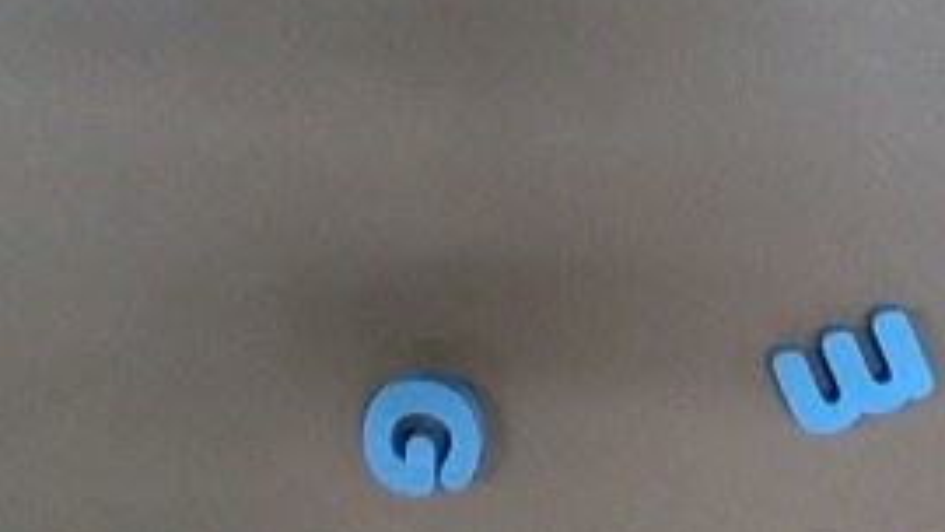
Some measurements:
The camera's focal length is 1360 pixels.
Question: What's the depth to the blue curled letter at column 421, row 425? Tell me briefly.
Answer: 36.2 centimetres from the camera.

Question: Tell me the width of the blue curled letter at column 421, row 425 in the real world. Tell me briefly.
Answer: Just about 3.2 centimetres.

